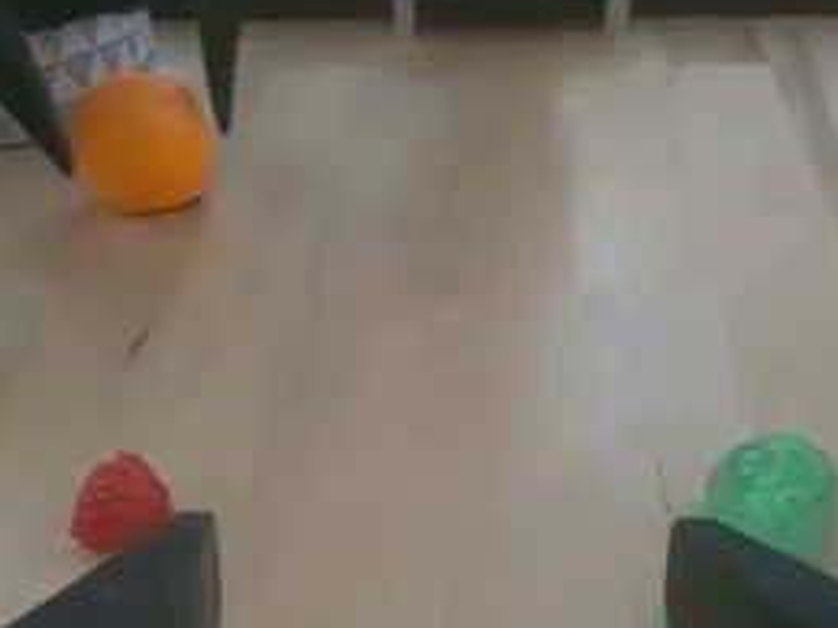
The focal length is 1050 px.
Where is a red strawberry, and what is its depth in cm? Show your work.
Pixel: (121, 513)
Edge pixels: (83, 541), (154, 470)
Size in the image = sqrt((154 - 83)^2 + (541 - 470)^2) = 100 px
True size: about 2.6 cm
Depth = focal length * true size / size in the image = 1050 * 2.6 / 100 = 27.3 cm
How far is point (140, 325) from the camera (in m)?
0.361
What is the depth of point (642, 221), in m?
0.393
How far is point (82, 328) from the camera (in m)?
0.361
